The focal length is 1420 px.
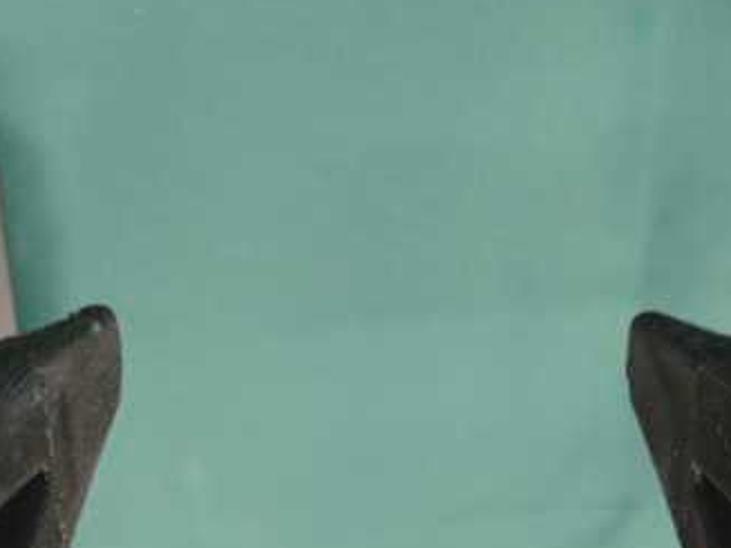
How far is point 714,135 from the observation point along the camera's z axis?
1.368 feet

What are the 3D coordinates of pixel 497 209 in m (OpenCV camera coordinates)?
(0.039, -0.019, 0.417)

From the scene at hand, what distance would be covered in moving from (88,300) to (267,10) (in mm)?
99

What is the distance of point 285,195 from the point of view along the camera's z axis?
0.41 meters

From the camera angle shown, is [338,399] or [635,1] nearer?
[635,1]

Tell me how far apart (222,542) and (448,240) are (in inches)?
4.85

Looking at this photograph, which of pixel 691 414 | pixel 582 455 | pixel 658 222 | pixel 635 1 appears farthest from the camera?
pixel 582 455

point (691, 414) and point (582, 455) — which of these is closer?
point (691, 414)

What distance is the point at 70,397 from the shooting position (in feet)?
0.48

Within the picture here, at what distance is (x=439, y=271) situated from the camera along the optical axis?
42.3cm

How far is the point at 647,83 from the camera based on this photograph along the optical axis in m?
0.41

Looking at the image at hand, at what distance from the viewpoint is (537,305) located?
43.3 cm

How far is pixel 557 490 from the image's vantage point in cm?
46.3

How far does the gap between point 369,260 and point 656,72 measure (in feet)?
0.32

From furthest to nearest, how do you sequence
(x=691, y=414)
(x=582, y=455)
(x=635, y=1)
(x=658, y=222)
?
(x=582, y=455)
(x=658, y=222)
(x=635, y=1)
(x=691, y=414)

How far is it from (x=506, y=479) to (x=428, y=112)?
0.422 feet

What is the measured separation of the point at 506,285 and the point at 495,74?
0.217 feet

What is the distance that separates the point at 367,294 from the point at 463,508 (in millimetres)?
86

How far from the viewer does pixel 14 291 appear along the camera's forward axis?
1.287 ft

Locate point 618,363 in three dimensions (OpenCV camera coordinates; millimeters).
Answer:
(79, 28, 446)

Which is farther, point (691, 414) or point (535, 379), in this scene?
point (535, 379)

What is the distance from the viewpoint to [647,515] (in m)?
0.47

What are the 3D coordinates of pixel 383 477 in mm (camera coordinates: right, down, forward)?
(6, 65, 452)
